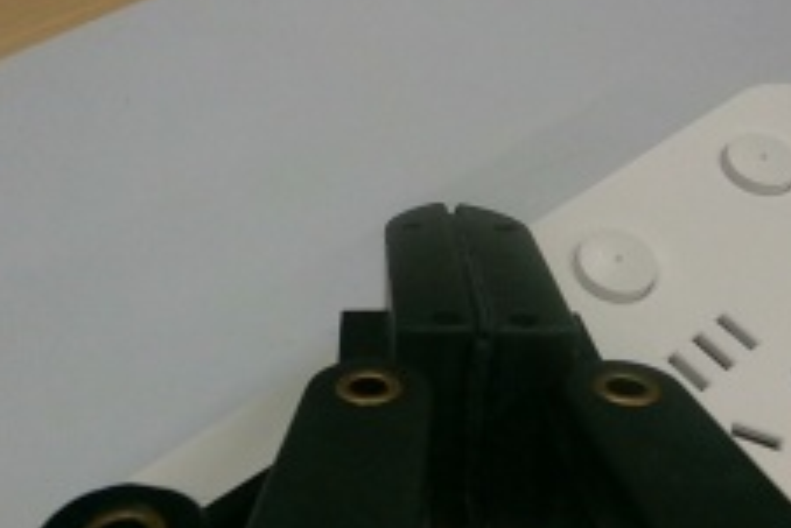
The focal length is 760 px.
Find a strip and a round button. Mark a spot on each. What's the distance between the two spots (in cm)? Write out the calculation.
Strip: at (789, 288), depth ≈ 13.6 cm
Round button: at (624, 260), depth ≈ 13.7 cm
Offset across the image ≈ 3.0 cm
Depth offset = 13.7 - 13.6 = 0.1 cm
Total distance = sqrt(offset across the image^2 + depth offset^2) = sqrt(3.0^2 + 0.1^2) = 3.0 cm
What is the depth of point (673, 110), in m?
0.21
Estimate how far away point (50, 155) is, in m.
0.20
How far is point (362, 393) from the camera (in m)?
0.08
